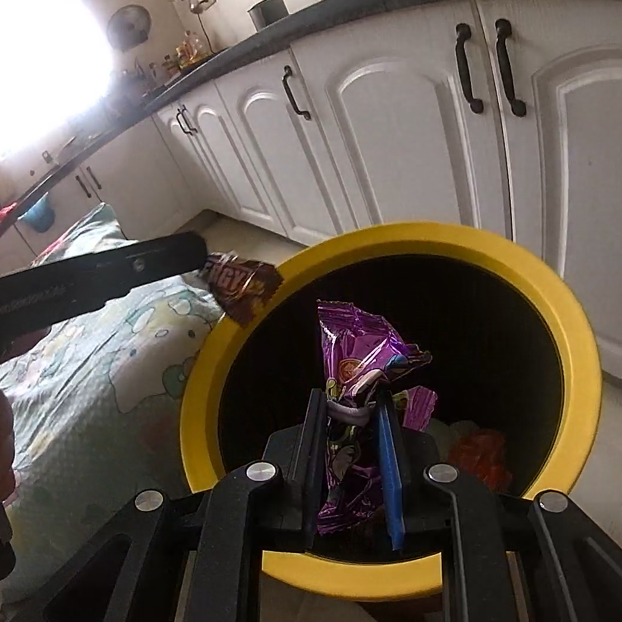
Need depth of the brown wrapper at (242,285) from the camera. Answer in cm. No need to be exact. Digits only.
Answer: 16
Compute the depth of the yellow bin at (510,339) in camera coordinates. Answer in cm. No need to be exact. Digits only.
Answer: 26
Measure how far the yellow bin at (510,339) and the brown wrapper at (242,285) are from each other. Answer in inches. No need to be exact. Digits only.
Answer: 8
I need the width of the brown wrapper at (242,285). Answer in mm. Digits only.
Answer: 25
